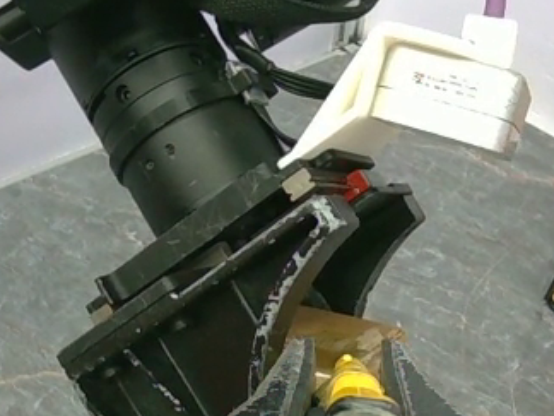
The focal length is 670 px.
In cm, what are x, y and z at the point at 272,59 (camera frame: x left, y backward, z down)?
(0.3, -90.9, -19.5)

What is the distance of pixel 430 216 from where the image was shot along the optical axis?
0.648 m

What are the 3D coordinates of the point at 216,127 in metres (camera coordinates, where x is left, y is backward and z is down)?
(0.020, -0.232, -0.027)

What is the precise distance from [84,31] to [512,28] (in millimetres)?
145

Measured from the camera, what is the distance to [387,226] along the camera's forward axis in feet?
0.861

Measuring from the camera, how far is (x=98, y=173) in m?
0.671

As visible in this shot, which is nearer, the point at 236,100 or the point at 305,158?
the point at 305,158

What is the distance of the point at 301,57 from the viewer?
3.076 ft

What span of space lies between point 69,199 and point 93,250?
7.4 cm

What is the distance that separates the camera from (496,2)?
23.1 centimetres

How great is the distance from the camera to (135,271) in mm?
219

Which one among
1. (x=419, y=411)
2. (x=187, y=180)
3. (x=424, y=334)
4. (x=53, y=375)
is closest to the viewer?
(x=419, y=411)

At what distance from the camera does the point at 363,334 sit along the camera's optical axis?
0.235 meters

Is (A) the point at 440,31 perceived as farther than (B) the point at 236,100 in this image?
Yes

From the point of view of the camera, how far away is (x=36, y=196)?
641 millimetres

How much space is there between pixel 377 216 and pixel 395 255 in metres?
0.352

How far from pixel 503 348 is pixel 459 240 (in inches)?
5.12

